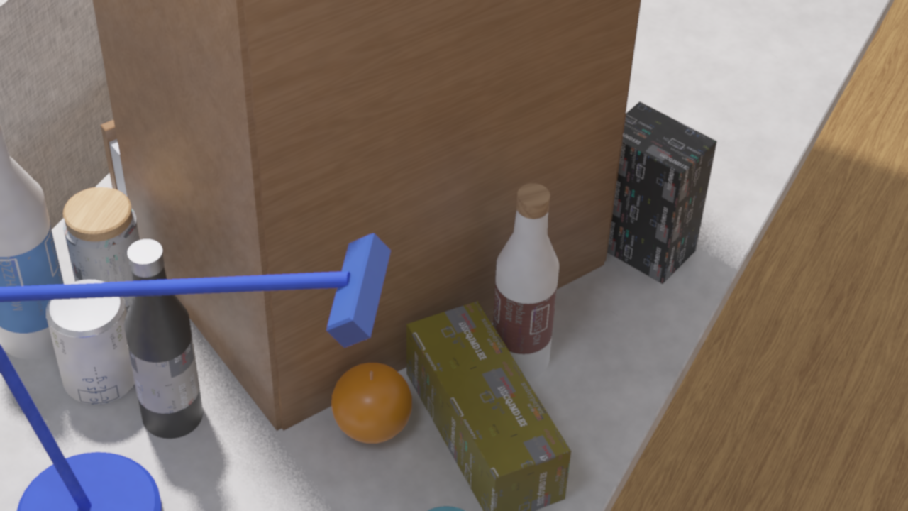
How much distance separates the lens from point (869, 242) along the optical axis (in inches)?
102.70

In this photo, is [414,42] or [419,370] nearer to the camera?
[414,42]

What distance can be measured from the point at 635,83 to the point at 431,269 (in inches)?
20.49

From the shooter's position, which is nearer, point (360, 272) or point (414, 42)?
point (360, 272)

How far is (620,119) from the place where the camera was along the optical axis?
5.060 ft

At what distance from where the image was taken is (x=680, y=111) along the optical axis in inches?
73.86

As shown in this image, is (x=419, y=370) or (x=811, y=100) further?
(x=811, y=100)

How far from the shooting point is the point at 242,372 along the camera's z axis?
1.54 metres

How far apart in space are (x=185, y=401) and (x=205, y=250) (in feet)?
0.48

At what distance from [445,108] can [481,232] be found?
0.611ft

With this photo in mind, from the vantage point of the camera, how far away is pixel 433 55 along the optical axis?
131.9cm

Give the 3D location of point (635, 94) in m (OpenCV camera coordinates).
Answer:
(0.220, -0.195, 1.896)

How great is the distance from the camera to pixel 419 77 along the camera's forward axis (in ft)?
4.35

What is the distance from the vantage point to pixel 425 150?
1.39 meters

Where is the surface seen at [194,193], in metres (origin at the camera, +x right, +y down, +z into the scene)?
(-0.239, -0.057, 1.438)

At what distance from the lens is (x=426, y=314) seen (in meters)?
1.55

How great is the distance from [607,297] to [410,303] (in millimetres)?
249
